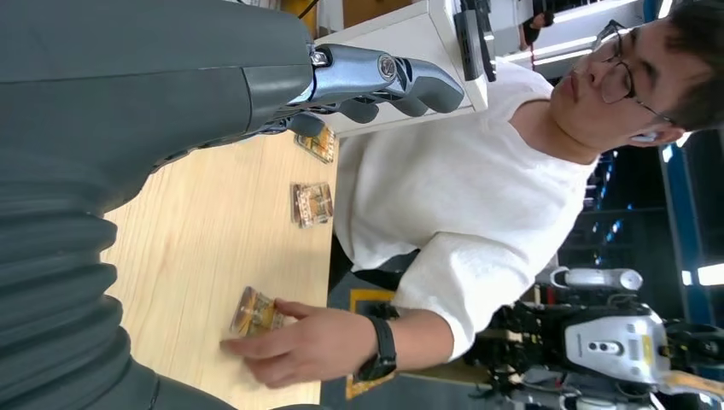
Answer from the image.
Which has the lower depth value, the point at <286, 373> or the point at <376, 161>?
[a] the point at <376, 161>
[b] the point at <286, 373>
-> b
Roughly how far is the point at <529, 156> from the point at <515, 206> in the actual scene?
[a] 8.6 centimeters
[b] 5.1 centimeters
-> a
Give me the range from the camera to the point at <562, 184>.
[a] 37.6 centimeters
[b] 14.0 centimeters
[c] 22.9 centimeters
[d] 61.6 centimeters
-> d
